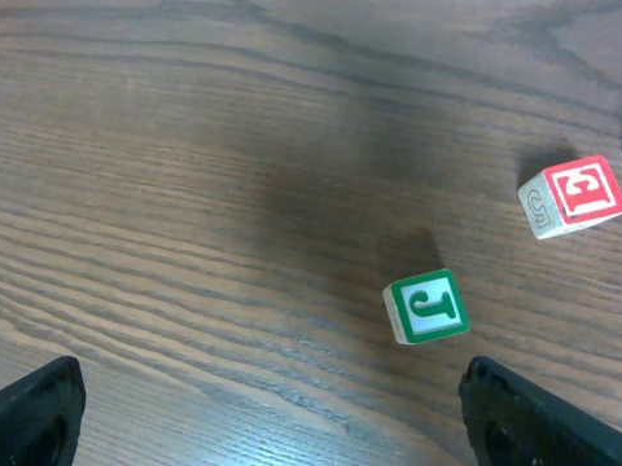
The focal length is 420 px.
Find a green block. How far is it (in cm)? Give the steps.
Position in the image: (423, 298)
Endpoints: (417, 275), (434, 339)
Apparent span = sqrt((434 - 417)**2 + (339 - 275)**2) = 66 px
Real span ~ 3.0 cm
Distance from the camera = focal length * real span / apparent span = 420 * 3.0 / 66 = 19.1 cm
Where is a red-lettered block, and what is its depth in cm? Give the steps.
Position in the image: (572, 198)
Endpoints: (559, 165), (583, 228)
Apparent span = sqrt((583 - 559)**2 + (228 - 165)**2) = 67 px
Real span ~ 3.2 cm
Distance from the camera = focal length * real span / apparent span = 420 * 3.2 / 67 = 20.1 cm
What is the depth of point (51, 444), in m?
0.086
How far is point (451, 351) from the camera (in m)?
0.218
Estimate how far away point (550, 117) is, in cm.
23.9
